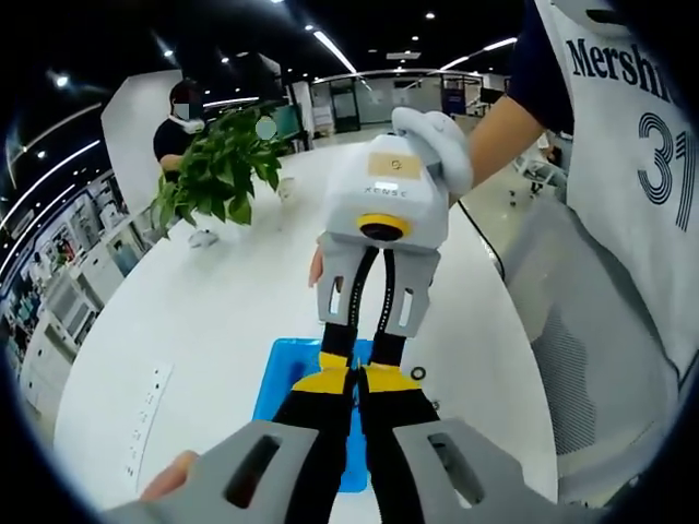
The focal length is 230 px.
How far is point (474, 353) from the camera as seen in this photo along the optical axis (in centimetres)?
25.9

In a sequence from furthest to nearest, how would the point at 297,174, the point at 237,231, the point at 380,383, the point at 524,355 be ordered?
1. the point at 297,174
2. the point at 237,231
3. the point at 524,355
4. the point at 380,383

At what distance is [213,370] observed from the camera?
0.285 meters

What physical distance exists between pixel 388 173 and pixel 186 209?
0.573 meters

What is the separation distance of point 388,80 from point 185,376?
21.961ft

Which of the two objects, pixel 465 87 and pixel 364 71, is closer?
pixel 465 87

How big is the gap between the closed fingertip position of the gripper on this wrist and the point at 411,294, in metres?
0.066

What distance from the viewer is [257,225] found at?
0.649 meters

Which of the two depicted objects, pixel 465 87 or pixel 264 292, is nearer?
pixel 264 292

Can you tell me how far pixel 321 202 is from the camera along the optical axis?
0.703m

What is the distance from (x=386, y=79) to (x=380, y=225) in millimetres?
6619

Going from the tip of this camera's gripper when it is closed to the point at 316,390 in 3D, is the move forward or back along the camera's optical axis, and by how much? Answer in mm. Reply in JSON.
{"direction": "back", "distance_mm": 33}

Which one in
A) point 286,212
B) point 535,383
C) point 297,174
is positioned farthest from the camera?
point 297,174

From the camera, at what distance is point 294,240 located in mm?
543

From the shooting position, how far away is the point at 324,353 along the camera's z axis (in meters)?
0.155

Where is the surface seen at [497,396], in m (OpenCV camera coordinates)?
(0.172, 0.160, 0.204)

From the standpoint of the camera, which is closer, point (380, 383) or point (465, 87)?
point (380, 383)

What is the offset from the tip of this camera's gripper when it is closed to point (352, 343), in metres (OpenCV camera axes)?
(-0.005, -0.002, 0.042)

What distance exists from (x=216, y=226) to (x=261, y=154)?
0.890 ft

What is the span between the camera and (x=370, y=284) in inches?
15.45

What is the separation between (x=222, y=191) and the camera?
456 millimetres

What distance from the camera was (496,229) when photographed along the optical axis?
183.9 centimetres

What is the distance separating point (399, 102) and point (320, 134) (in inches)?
93.54

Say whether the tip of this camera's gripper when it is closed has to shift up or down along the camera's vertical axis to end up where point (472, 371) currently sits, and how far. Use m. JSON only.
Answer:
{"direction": "down", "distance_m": 0.078}

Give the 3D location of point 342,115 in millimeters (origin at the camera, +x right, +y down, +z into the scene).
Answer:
(-323, -4096, 5432)

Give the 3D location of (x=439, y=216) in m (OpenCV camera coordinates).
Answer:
(0.042, -0.023, 0.107)

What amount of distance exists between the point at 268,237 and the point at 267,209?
207 millimetres
